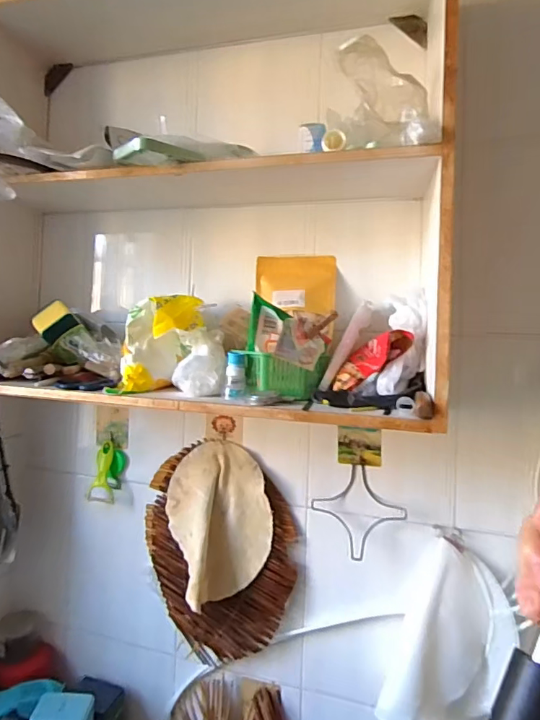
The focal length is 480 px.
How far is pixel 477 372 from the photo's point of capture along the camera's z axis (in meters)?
0.84

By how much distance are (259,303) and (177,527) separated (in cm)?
44.4

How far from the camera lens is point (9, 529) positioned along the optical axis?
0.85m

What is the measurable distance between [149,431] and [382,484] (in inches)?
17.48

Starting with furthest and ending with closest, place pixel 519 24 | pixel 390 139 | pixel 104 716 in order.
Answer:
pixel 104 716
pixel 519 24
pixel 390 139

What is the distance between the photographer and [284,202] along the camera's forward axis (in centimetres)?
85.7

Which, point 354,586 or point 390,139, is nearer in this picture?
point 390,139

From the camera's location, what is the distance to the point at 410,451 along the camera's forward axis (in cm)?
85.5

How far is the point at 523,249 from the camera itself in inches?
32.23

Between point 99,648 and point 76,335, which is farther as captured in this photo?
point 99,648

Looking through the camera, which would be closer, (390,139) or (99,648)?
(390,139)

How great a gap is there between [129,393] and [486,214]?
65.6 centimetres

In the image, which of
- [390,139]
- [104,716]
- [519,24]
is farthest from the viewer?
[104,716]

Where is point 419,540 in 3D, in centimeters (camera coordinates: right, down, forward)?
(24.2, 29.2, 85.1)

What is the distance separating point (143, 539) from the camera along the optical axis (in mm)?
929

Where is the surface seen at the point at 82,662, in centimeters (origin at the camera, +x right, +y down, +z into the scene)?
(-36.4, 57.3, 95.0)

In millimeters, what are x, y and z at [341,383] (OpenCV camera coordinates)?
(104, 31, 747)

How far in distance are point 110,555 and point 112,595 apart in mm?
74

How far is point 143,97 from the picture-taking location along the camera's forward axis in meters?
0.86

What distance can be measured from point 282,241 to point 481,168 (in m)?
0.35

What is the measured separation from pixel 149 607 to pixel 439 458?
59.5 cm

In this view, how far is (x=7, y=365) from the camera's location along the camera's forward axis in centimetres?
74.0

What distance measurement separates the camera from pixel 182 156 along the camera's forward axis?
2.194ft
